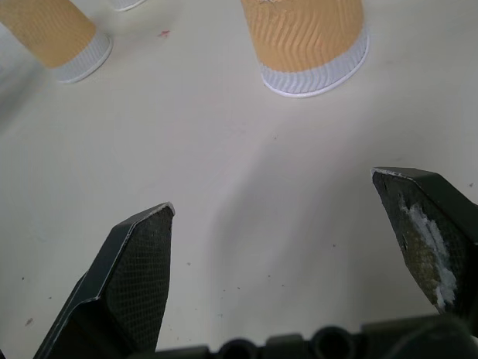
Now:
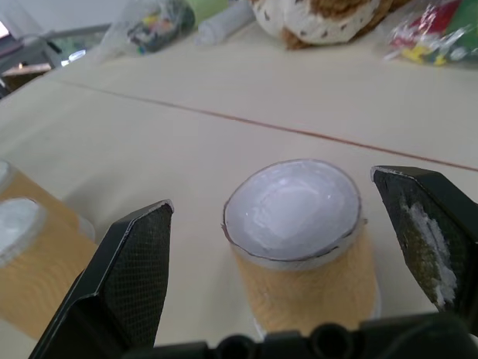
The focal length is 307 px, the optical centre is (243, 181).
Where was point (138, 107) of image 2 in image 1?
out of view
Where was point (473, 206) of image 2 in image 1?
on the gripper
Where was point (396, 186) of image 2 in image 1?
on the gripper
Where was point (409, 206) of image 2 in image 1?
on the gripper
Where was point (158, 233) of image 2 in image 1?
on the gripper
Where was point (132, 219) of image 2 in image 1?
on the gripper
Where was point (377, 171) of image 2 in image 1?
on the gripper
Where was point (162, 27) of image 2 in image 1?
out of view
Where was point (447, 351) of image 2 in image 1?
on the gripper
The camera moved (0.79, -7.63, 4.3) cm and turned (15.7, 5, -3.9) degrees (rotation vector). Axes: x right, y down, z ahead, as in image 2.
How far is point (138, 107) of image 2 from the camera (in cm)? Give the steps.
Match in image 1: out of view, so can't triangulate
Depth by eye ≈ 39.7 cm
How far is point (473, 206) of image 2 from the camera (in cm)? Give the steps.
Match in image 1: it moves with the camera, so can't triangulate
Depth by eye ≈ 6.4 cm
